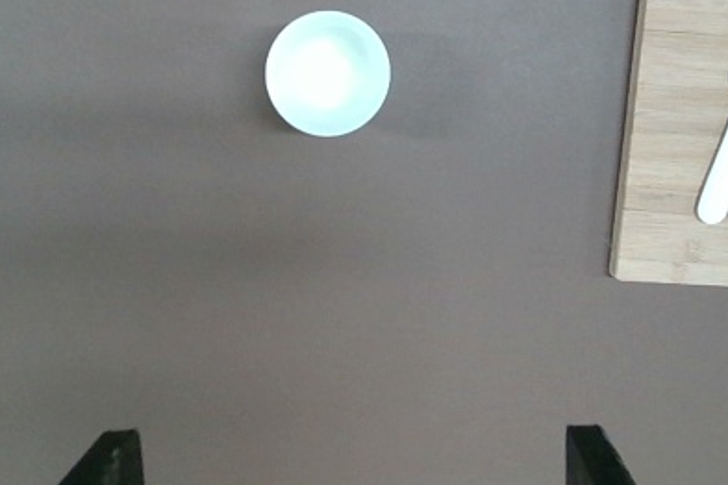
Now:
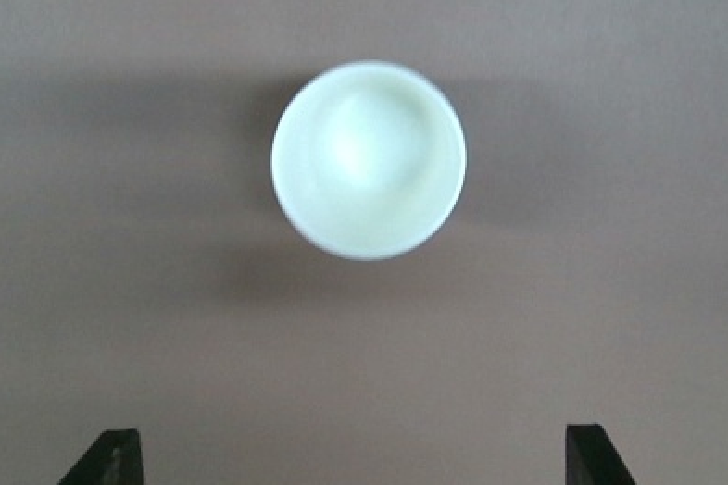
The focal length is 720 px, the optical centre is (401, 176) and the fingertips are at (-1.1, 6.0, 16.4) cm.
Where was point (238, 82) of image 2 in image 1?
[234, 28]
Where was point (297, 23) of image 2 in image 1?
out of view
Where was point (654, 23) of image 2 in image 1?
out of view
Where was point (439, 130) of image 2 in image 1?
[374, 57]
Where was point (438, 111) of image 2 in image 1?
[373, 45]
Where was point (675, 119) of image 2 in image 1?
[533, 64]
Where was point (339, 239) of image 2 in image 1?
[306, 123]
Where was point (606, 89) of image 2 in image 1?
[487, 43]
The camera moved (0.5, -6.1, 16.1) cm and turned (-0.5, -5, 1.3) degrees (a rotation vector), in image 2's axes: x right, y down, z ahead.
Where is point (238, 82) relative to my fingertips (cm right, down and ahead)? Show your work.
Same point in image 1: (234, 28)
Lens distortion: small
Without the rotation = (234, 28) rotated by (0.5, 5, -1.3) degrees = (296, 27)
Shift in x = 296 - 238 = 58 px
Pixels from centre = 296 - 401 = -105 px
Depth = (focal length · move right - pixels from centre · move ahead) / shift = (720 · 0.5 - (-105) · 16.1) / 58 = (360 - (-1690.5)) / 58 = 2050.5 / 58 = 35.4 cm
Right of the camera = (x - centre x) · depth / focal length = (238 - 401) · 35.4 / 720 = -8.0 cm
Down from the camera = (y - centre y) · depth / focal length = (82 - 176) · 35.4 / 720 = -4.6 cm
From the fingertips = (right, down, depth) - fingertips = (-8.0, -4.6, 35.4) - (-1.1, 6.0, 16.4) = (-6.9, -10.6, 19.0) cm
Is that point where the fingertips would close? no
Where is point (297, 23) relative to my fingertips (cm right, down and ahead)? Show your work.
Same point in image 1: out of view, so can't triangulate
Depth by eye ≈ 35.0 cm
Right of the camera = (x - centre x) · depth / focal length = (297 - 401) · 35.0 / 720 = -5.1 cm
Down from the camera = (y - centre y) · depth / focal length = (23 - 176) · 35.0 / 720 = -7.4 cm
From the fingertips = (right, down, depth) - fingertips = (-5.1, -7.4, 35.0) - (-1.1, 6.0, 16.4) = (-4.0, -13.4, 18.6) cm
Is that point where the fingertips would close? no
